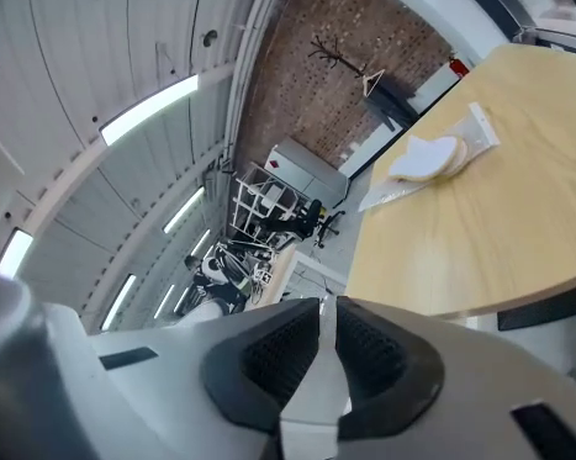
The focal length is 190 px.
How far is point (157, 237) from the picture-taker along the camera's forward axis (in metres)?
4.047

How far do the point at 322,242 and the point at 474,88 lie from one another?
2875 mm

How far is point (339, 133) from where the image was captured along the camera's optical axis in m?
2.715

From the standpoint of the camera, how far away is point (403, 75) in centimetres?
153.5

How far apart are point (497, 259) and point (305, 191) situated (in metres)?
3.391

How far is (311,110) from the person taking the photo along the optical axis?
2609 mm

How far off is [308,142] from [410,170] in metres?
3.202

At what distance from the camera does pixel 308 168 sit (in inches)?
121.84

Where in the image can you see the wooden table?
(526,197)

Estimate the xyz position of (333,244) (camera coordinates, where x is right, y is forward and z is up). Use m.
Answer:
(0.640, 2.594, -0.219)

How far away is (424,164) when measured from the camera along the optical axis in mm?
255

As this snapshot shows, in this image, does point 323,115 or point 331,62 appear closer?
point 331,62

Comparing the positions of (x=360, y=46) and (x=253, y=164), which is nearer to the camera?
(x=360, y=46)

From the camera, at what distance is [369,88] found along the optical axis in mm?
1682

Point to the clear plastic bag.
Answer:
[477,127]

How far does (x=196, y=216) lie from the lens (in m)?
5.282

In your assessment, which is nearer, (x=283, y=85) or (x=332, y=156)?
(x=283, y=85)

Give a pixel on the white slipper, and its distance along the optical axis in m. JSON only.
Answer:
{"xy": [431, 156], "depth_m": 0.241}

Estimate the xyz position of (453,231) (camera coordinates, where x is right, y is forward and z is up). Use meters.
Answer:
(0.229, 0.199, -0.008)

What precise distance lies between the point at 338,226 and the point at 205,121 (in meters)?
3.066
